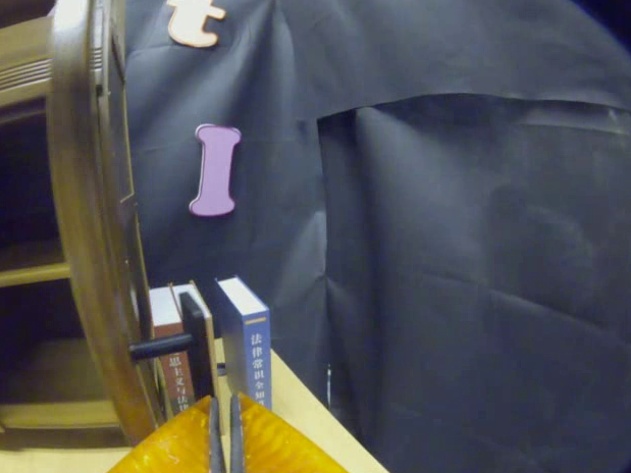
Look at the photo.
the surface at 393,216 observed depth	29.0 inches
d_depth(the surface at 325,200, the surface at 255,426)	39.6 inches
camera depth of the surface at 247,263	43.0 inches
